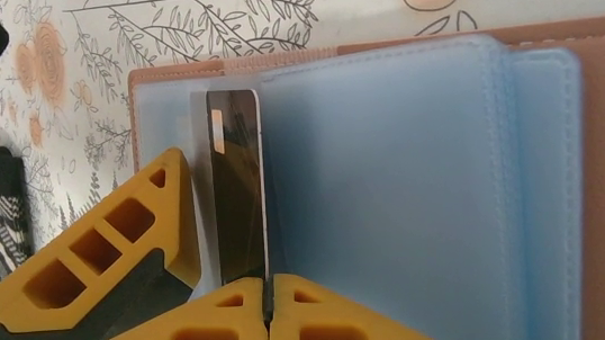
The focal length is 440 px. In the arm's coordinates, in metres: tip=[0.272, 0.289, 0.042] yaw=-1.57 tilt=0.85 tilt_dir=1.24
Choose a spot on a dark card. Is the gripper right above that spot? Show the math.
Dark card: at (237, 196)
Spot straight below the gripper: (337, 264)
Offset right in the image ≈ -0.022 m
Offset up in the image ≈ 0.016 m
Image right, in the arm's axes = (cos(yaw), sin(yaw)) = (cos(-1.57), sin(-1.57)) = (0.001, -1.000)
Image up, in the arm's axes = (-sin(yaw), cos(yaw)) = (1.000, 0.001)
Move = offset right × image right + offset up × image up = -0.022 × (0.001, -1.000) + 0.016 × (1.000, 0.001) = (0.016, 0.022) m
New position = tip + move = (0.272, 0.289) + (0.016, 0.022) = (0.288, 0.311) m
Length of the move = √(0.016² + 0.022²) = 0.027 m
Lined up (within 0.02 m)? 0.027 ≥ 0.02, so no
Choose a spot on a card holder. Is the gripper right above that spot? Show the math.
Card holder: at (389, 207)
Spot straight below the gripper: (337, 264)
Offset right in the image ≈ 0.014 m
Offset up in the image ≈ 0.019 m
Image right, in the arm's axes = (cos(yaw), sin(yaw)) = (cos(-1.57), sin(-1.57)) = (0.001, -1.000)
Image up, in the arm's axes = (-sin(yaw), cos(yaw)) = (1.000, 0.001)
Move = offset right × image right + offset up × image up = 0.014 × (0.001, -1.000) + 0.019 × (1.000, 0.001) = (0.019, -0.014) m
New position = tip + move = (0.272, 0.289) + (0.019, -0.014) = (0.291, 0.275) m
Length of the move = √(0.019² + (-0.014)²) = 0.024 m
Lined up (within 0.02 m)? 0.024 ≥ 0.02, so no
